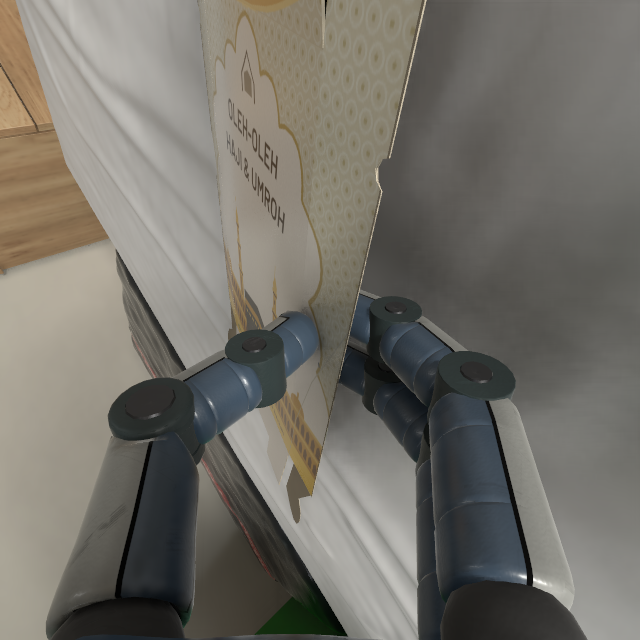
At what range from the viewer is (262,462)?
1.362ft

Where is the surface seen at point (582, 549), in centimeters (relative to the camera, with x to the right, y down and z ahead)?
(8.4, 7.3, 11.9)

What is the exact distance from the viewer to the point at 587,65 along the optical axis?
70 millimetres

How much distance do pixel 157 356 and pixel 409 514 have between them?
65.7 centimetres

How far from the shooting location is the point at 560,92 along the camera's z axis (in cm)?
7.5

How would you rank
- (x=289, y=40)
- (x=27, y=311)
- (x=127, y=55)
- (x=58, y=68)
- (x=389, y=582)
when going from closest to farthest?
1. (x=289, y=40)
2. (x=127, y=55)
3. (x=389, y=582)
4. (x=58, y=68)
5. (x=27, y=311)

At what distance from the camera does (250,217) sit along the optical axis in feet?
0.482

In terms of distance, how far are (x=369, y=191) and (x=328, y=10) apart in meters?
0.031

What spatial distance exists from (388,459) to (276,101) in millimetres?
167

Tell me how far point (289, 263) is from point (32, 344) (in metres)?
1.147

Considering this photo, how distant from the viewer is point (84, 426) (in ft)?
3.132

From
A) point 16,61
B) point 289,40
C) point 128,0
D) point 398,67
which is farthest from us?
point 16,61

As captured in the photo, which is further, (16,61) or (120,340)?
(120,340)

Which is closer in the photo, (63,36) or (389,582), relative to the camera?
(389,582)

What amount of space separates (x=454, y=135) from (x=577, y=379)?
7.0 cm

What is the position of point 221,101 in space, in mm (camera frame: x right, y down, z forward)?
(-38, -85, 144)

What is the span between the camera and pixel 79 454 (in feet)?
3.046

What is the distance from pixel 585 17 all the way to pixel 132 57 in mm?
244

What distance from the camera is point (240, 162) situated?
141mm

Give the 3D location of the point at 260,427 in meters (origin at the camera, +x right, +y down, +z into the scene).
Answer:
(-0.057, 0.103, 0.358)

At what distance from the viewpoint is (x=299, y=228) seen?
0.101 m

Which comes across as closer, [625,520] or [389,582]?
[625,520]

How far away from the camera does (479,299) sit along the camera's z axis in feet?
0.360
